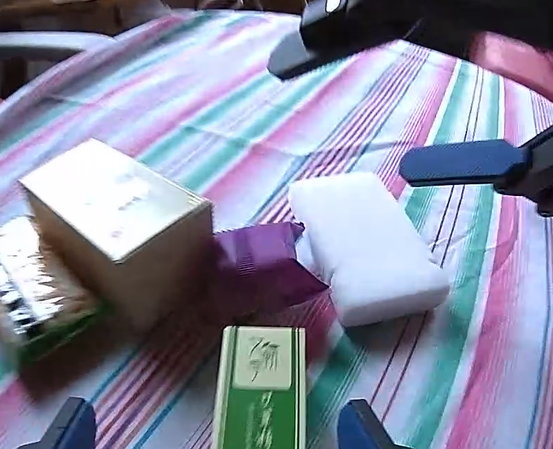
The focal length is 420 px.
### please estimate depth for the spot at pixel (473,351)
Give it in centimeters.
Looks like 18.2 cm.

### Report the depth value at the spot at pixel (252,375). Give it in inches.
5.4 in from the camera.

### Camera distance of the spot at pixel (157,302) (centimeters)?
Roughly 18.0 cm from the viewpoint.

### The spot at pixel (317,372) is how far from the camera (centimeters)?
17.2 cm, roughly.

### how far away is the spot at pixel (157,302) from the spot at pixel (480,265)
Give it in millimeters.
Best guess: 179 mm.

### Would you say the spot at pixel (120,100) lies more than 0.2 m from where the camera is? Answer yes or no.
Yes

